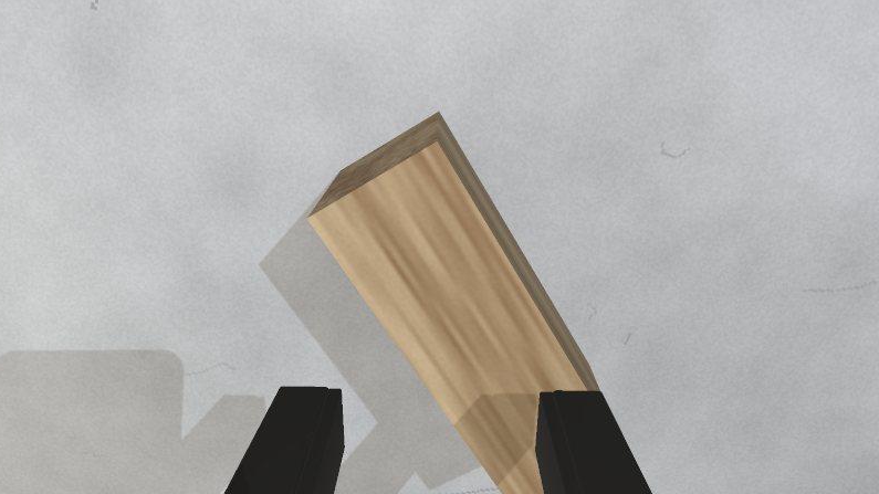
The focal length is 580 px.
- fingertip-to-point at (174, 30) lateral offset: left by 5 cm
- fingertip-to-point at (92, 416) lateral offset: left by 9 cm
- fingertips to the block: 2 cm
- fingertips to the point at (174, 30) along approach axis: 5 cm
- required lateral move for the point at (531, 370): right
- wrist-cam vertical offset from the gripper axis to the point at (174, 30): up by 6 cm
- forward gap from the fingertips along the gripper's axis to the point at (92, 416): 5 cm
